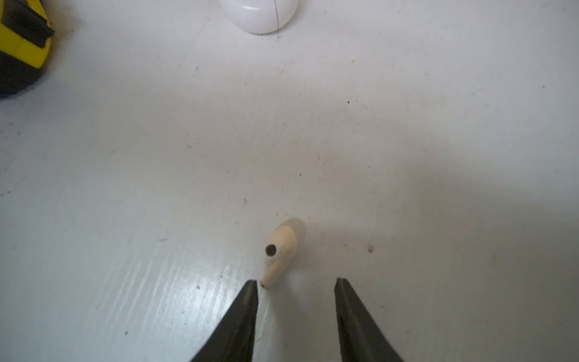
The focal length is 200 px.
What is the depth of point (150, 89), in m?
0.123
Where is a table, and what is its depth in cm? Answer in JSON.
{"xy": [407, 125], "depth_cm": 12.3}
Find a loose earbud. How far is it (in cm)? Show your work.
Location: (280, 250)
Edge pixels: (262, 286), (291, 228)
Size in the image = √((291 - 262)² + (286 - 228)²) = 65 px
Physical size ≈ 3.3 cm
Depth = focal length · physical size / size in the image = 200 · 3.3 / 65 = 10.2 cm
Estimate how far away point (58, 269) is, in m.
0.107
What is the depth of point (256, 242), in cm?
11.2
